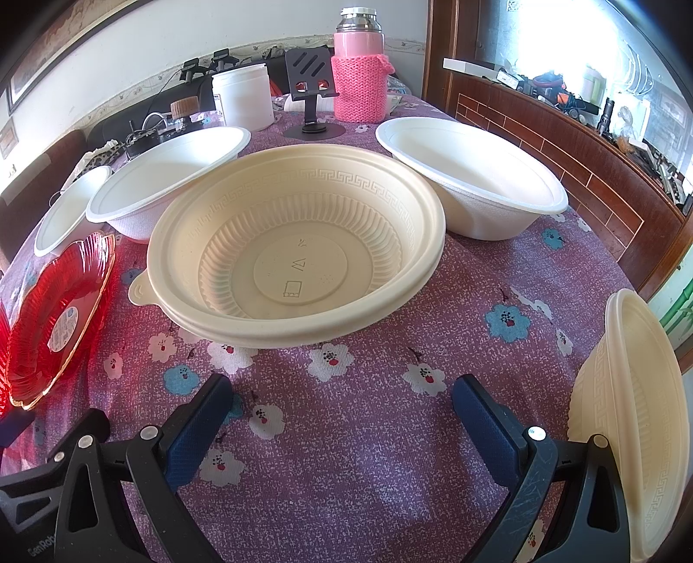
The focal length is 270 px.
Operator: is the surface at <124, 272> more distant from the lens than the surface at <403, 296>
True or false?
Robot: true
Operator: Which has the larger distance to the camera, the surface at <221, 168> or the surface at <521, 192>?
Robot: surface at <521, 192>
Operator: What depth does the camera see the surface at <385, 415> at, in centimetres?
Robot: 10.4
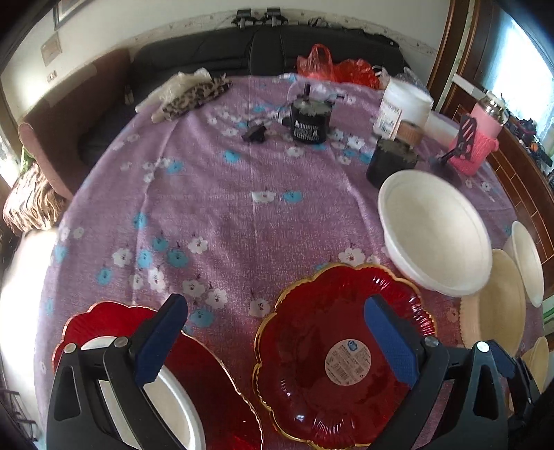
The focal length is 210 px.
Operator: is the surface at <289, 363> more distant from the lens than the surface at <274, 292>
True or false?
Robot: false
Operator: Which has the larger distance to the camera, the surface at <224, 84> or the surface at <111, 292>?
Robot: surface at <224, 84>
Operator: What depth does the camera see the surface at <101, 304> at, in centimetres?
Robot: 12.3
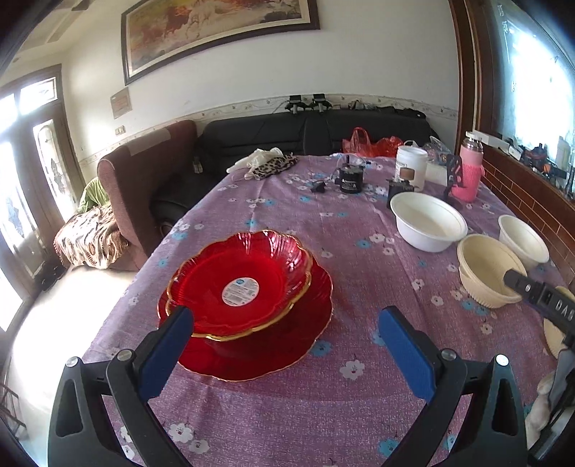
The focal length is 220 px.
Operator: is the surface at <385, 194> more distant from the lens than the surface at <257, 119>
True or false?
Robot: false
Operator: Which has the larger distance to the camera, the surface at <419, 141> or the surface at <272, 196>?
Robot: surface at <419, 141>
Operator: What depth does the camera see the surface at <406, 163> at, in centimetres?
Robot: 46.1
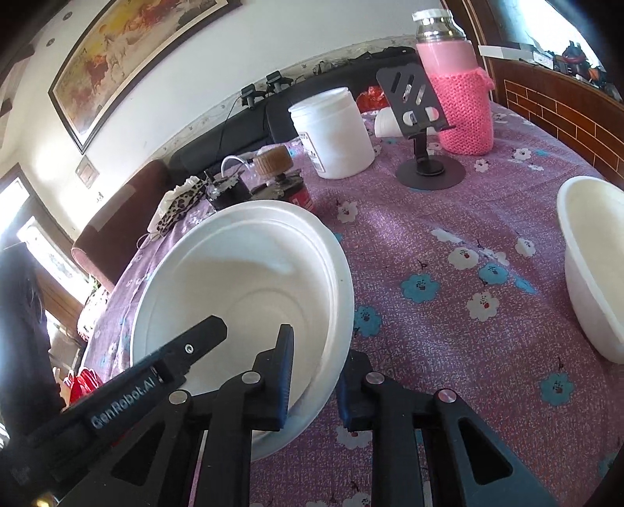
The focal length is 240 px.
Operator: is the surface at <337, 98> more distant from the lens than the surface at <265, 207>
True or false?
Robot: true
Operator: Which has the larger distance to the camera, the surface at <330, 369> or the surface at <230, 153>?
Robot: surface at <230, 153>
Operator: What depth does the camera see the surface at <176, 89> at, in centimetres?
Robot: 112.5
